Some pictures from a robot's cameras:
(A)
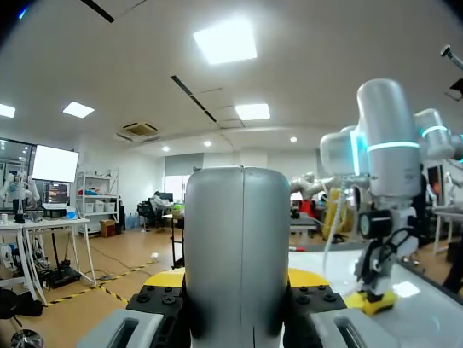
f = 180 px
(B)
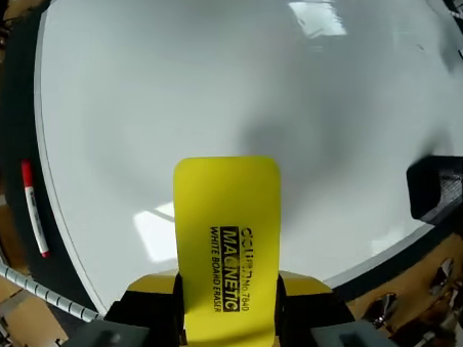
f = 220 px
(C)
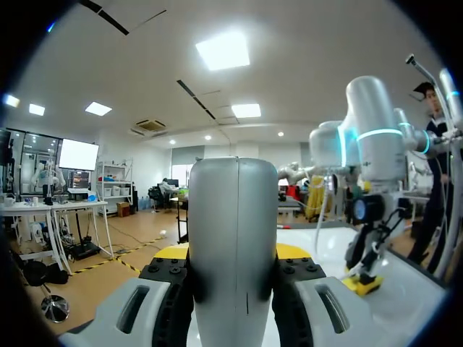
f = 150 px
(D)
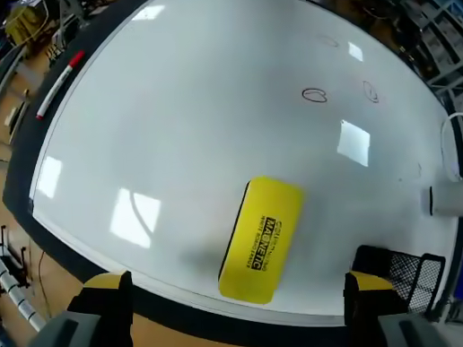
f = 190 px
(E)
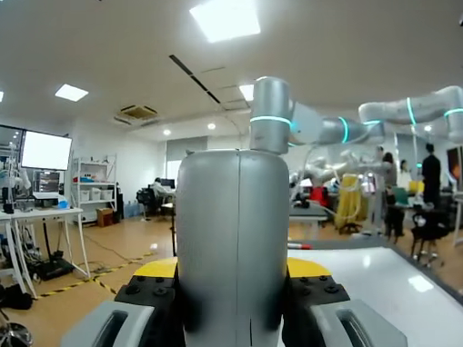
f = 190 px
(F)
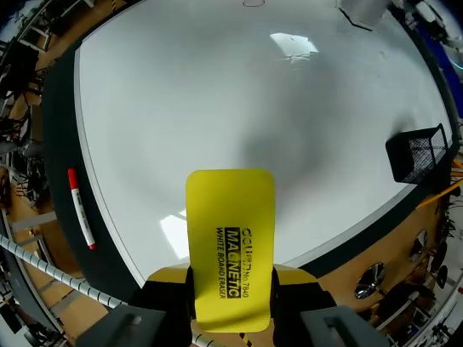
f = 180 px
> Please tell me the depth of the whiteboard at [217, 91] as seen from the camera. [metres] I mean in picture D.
~0.20 m
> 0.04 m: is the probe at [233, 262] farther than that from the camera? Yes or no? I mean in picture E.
yes
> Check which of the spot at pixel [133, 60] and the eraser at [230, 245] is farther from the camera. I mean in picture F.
the spot at pixel [133, 60]
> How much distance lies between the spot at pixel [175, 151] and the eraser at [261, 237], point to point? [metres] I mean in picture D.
~0.12 m
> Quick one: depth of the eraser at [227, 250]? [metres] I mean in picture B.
~0.09 m
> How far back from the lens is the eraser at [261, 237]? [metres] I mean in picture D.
~0.15 m
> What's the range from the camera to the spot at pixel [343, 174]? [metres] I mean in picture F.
~0.21 m
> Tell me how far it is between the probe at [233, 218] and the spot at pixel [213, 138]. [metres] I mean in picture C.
~4.94 m
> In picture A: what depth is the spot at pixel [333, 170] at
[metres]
~0.36 m
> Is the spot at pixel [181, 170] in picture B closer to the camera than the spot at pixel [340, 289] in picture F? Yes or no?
yes
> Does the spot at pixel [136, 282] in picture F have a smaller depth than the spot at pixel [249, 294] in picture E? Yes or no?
no
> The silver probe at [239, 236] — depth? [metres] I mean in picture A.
~0.07 m
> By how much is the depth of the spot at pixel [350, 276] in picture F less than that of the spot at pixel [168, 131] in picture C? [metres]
4.01 m
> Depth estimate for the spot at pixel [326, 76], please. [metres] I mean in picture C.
~1.70 m
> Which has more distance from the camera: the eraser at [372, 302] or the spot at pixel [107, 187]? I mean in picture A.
the spot at pixel [107, 187]
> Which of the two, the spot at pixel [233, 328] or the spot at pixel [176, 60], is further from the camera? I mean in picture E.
the spot at pixel [176, 60]
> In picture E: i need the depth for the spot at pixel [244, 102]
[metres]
~3.69 m
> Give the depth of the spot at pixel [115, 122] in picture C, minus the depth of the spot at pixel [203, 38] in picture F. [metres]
2.75 m
